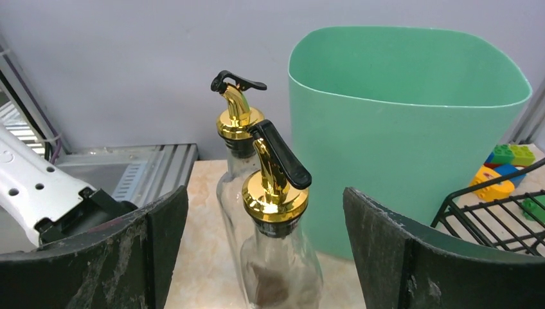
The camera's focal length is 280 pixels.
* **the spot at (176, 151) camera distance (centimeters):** 59.4
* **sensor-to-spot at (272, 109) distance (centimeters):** 56.7
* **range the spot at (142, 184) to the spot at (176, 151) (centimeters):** 10.4
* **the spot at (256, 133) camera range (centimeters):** 12.9
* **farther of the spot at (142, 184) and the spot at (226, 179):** spot at (142, 184)
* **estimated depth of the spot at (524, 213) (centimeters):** 43.3
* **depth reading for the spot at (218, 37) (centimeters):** 47.6
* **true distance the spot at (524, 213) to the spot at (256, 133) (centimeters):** 51.5
